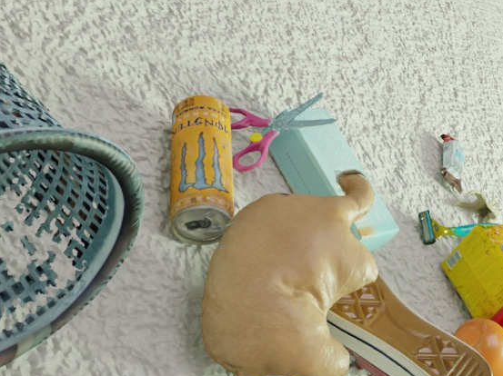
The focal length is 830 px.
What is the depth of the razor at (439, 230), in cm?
106.0
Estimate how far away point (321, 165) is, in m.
0.893
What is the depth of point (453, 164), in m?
1.162
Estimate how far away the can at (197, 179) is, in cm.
78.6
